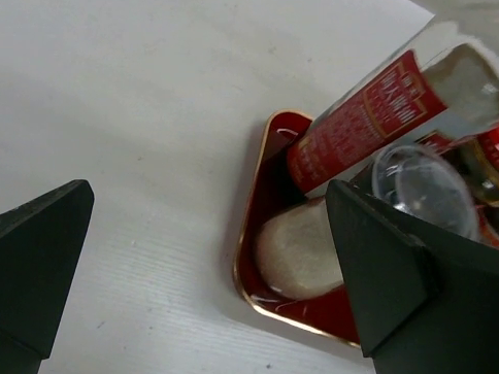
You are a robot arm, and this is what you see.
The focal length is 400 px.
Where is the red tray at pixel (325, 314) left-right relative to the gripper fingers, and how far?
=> 7.9 centimetres right
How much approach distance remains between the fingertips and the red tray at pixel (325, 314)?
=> About 0.5 centimetres
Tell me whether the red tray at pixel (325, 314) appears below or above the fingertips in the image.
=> Below
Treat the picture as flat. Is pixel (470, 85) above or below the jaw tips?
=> Above
